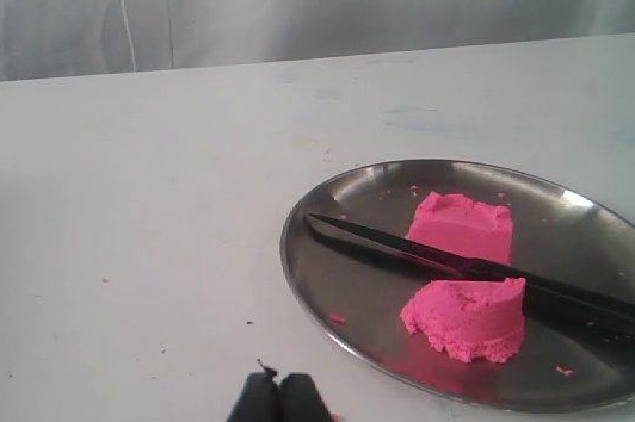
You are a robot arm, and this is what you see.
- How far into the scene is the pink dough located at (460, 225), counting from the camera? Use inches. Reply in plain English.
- From where the picture was taken, the pink dough located at (460, 225) is about 15.6 in away.
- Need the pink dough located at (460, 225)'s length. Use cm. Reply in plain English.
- At full length, the pink dough located at (460, 225) measures close to 6.4 cm.
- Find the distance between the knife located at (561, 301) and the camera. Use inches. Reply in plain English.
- The camera sees the knife located at (561, 301) at a depth of 14.4 in.
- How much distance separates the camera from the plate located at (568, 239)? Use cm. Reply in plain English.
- The camera sees the plate located at (568, 239) at a depth of 43.6 cm.
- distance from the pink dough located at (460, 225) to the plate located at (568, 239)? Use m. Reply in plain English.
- The plate located at (568, 239) lies at a distance from the pink dough located at (460, 225) of about 0.101 m.
